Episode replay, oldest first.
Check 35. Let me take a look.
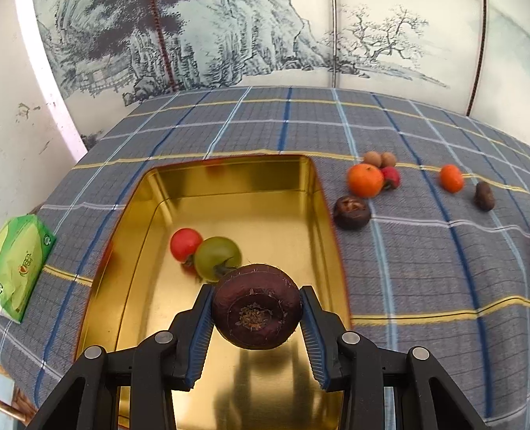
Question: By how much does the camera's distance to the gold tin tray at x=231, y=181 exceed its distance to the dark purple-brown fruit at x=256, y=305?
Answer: Approximately 16.1 centimeters.

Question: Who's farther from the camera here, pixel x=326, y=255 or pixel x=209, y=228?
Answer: Pixel x=209, y=228.

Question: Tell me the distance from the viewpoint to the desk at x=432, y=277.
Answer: Approximately 18.2 centimeters.

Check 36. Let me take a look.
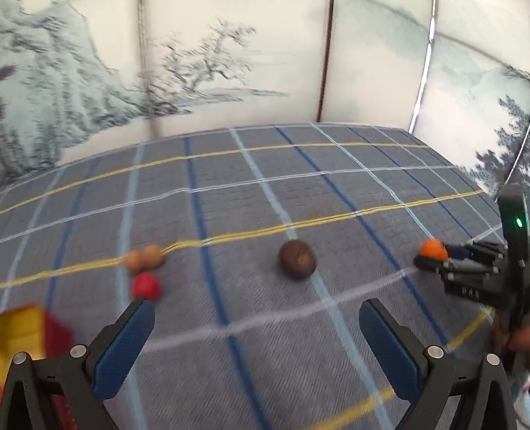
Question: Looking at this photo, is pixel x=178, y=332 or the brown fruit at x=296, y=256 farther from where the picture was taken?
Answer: The brown fruit at x=296, y=256.

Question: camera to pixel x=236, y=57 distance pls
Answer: Approximately 53.0 centimeters.

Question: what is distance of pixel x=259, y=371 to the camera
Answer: Approximately 16.8 centimeters.

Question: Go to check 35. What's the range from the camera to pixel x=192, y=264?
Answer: Approximately 21.0 centimeters.

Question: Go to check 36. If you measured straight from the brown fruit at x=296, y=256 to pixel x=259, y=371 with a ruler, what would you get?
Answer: Approximately 11.4 centimeters.

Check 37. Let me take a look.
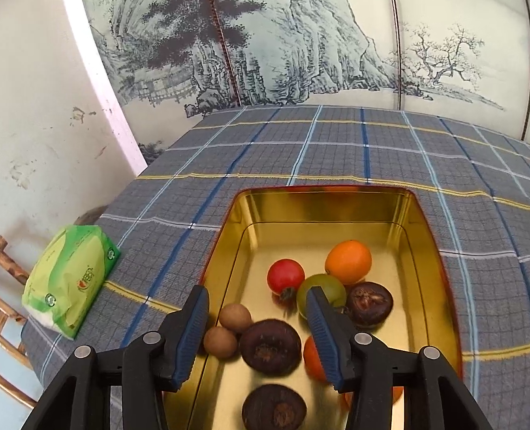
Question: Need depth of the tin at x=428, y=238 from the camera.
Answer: Approximately 16.4 centimeters.

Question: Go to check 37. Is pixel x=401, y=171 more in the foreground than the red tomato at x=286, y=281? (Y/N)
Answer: N.

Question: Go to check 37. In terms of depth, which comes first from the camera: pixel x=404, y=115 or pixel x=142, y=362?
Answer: Pixel x=142, y=362.

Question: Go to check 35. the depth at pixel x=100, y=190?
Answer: Approximately 30.7 centimeters.

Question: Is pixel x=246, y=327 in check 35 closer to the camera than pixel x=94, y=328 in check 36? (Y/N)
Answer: Y.

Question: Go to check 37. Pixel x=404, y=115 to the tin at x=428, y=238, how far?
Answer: Approximately 44.5 centimeters.

